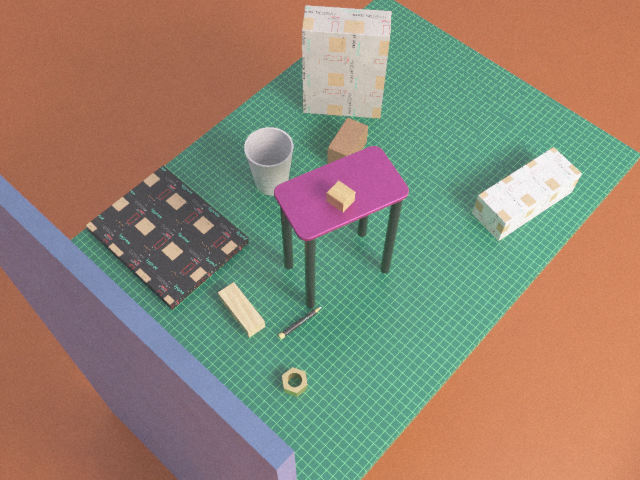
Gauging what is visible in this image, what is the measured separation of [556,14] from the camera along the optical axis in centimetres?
274.3

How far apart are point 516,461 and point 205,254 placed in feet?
3.53

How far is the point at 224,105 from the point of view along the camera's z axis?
2.51m

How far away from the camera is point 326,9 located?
1.35m

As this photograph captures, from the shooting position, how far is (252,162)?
132.3cm

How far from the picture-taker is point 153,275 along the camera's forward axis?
4.289 ft

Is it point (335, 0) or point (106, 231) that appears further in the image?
point (335, 0)

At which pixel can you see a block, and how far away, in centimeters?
[241,309], 127.2 centimeters

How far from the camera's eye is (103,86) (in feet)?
8.37

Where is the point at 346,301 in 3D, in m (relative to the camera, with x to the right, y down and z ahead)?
(0.047, 0.108, 1.309)

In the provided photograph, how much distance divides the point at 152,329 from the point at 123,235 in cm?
74.7

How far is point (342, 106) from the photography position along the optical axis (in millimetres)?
1494

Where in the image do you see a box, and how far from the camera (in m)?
(167, 236), 1.347 m

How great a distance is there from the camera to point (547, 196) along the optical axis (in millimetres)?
1351

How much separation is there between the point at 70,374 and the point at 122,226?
84.4 centimetres

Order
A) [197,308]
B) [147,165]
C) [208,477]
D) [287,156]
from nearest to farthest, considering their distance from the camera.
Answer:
[208,477]
[197,308]
[287,156]
[147,165]

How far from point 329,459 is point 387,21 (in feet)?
2.50

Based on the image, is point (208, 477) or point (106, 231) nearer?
point (208, 477)

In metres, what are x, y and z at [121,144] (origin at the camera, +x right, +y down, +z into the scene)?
(-0.646, -0.311, 2.427)
